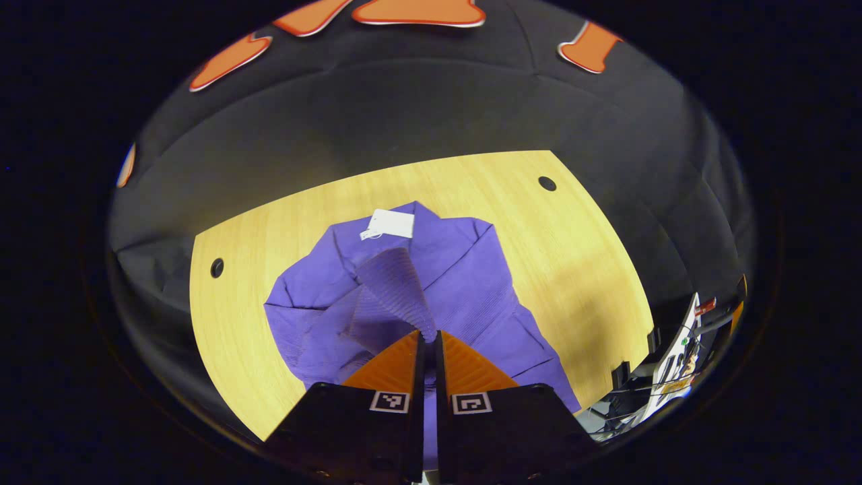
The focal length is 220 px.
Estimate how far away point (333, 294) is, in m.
0.345
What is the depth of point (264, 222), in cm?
40.5
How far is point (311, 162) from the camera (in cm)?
34.9
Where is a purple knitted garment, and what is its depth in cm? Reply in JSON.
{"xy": [465, 283], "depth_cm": 36.7}
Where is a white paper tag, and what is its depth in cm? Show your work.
Pixel: (388, 223)
Opposite edges: (368, 224), (413, 222)
Size in pixels = sqrt((413 - 368)**2 + (224 - 222)**2) = 45 px
True size ~ 9.1 cm
Depth = focal length * true size / size in pixels = 220 * 9.1 / 45 = 44.5 cm
